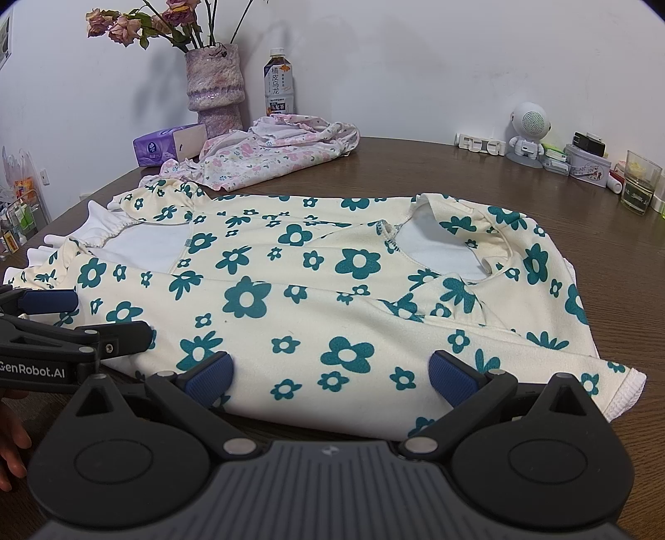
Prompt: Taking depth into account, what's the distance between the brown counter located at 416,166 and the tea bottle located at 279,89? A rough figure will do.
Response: Around 34 centimeters

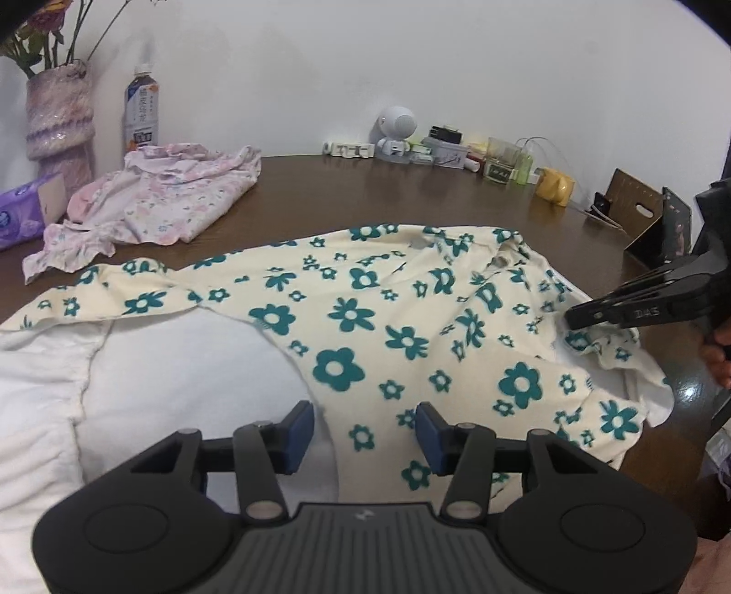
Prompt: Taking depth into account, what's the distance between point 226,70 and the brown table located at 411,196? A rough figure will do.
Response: Around 43 centimeters

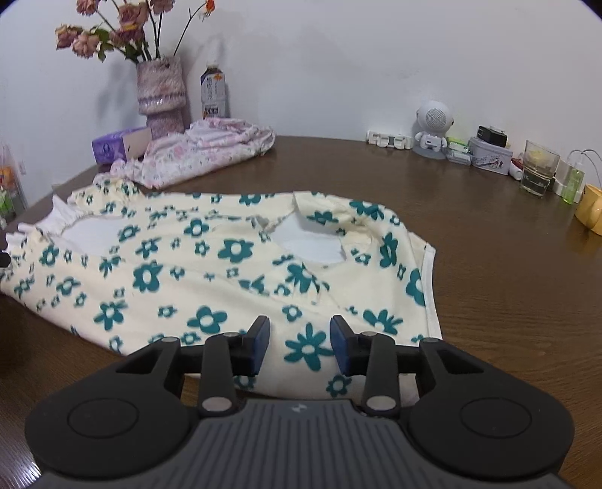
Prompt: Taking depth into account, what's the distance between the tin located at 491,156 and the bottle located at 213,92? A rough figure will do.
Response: Around 67 centimeters

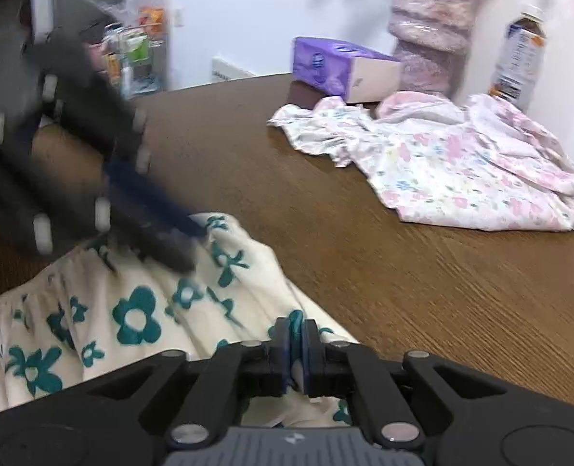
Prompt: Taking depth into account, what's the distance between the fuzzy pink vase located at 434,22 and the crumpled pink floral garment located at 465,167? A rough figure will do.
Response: Around 27 centimeters

